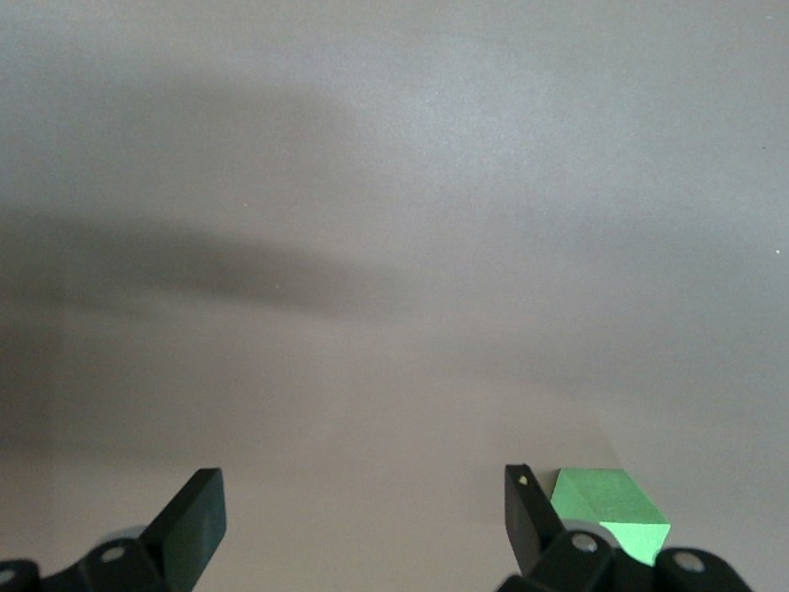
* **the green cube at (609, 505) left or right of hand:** right
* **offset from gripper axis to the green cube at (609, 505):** right 6.9 in and down 4.7 in
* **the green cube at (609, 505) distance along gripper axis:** 7.2 in
